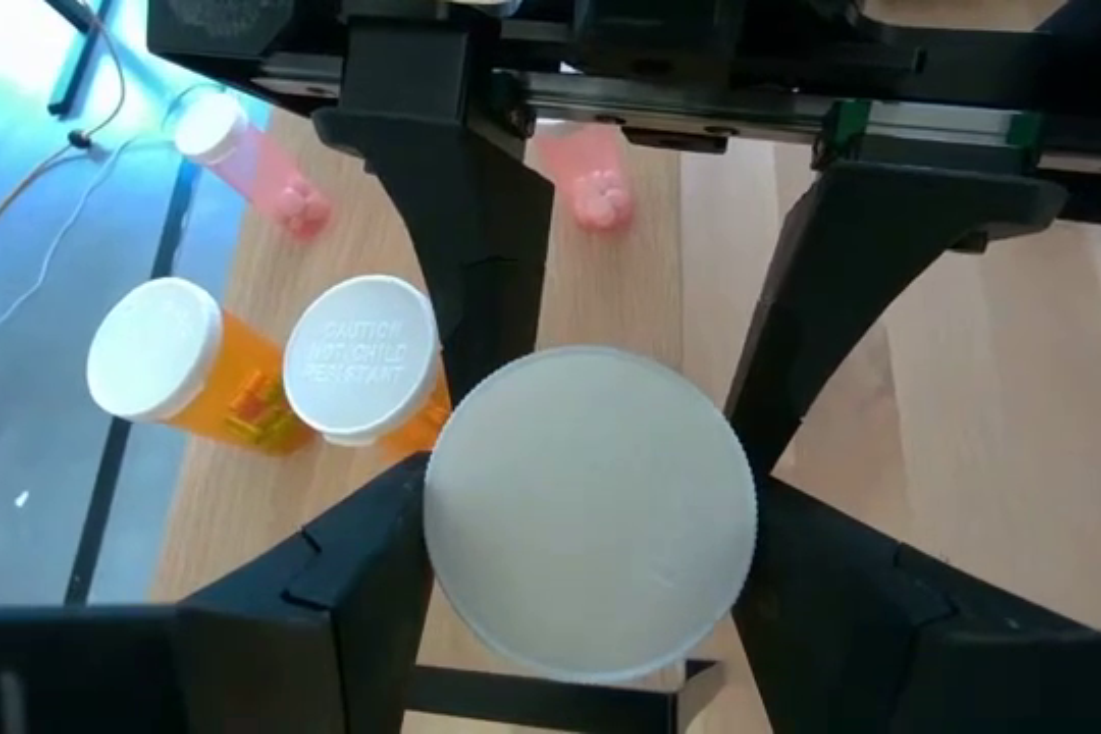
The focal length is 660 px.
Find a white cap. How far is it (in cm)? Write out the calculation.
Location: (592, 508)
Opposite edges: (590, 347), (590, 682)
Apparent span = 682 - 347 = 335 px
True span ≈ 5.0 cm
Distance = focal length · true span / apparent span = 660 · 5.0 / 335 = 9.9 cm
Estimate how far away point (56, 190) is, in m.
2.090
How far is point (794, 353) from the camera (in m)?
0.111
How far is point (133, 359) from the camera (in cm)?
20.6
